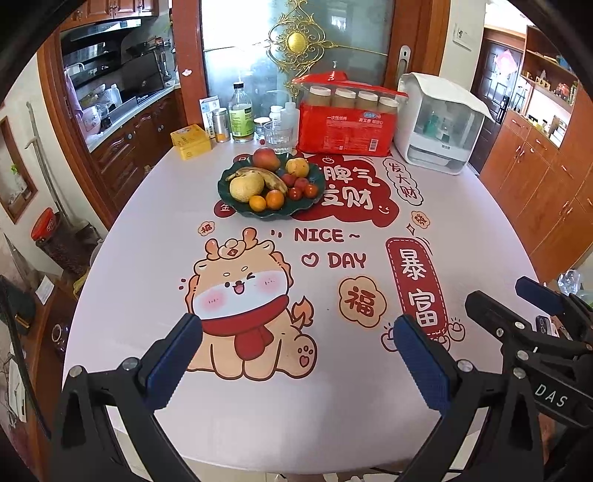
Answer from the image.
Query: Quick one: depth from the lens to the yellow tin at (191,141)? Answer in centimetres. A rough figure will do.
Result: 59
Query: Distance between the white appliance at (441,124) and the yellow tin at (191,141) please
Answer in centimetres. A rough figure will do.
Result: 77
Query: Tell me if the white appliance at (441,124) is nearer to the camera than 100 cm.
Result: Yes
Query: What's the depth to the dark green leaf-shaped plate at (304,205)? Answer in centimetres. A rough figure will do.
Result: 45
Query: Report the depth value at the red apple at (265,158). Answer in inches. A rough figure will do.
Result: 20
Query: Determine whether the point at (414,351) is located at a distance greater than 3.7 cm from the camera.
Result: Yes
